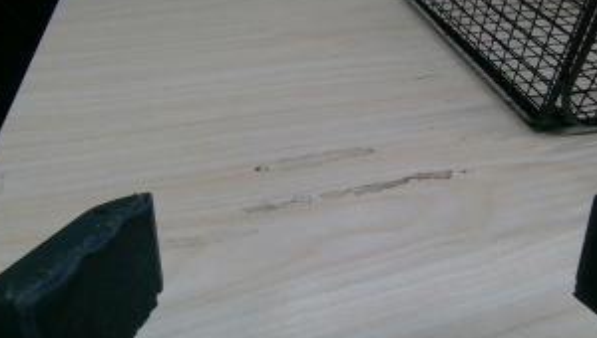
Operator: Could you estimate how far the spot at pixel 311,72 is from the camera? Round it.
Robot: Maybe 27 cm.
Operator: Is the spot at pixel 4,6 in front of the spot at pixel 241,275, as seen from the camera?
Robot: No
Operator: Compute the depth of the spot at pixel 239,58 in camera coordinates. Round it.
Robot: 28 cm from the camera.
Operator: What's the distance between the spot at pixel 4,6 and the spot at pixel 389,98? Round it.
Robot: Around 126 cm.
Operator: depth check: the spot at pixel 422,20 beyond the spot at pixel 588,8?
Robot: Yes
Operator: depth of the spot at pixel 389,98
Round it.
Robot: That's 24 cm.
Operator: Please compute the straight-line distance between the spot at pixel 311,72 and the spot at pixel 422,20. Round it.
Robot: That's roughly 11 cm.
